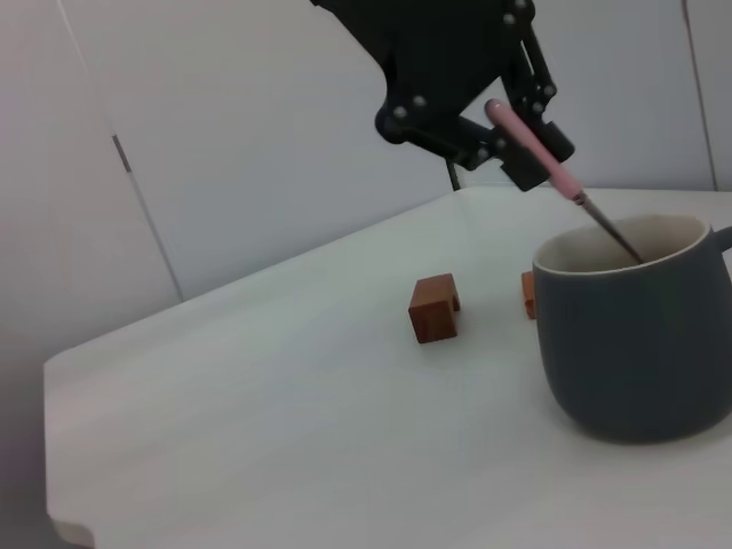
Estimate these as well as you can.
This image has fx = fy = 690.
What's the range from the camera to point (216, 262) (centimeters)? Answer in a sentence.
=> The depth of point (216, 262) is 87.3 cm.
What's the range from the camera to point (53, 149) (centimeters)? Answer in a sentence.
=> The depth of point (53, 149) is 78.3 cm.
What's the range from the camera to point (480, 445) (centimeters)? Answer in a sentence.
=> The depth of point (480, 445) is 35.9 cm.
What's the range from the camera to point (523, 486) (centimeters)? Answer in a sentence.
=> The depth of point (523, 486) is 31.8 cm.
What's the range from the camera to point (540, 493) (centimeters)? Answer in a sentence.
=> The depth of point (540, 493) is 31.0 cm.
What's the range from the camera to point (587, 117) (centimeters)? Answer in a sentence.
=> The depth of point (587, 117) is 74.4 cm.
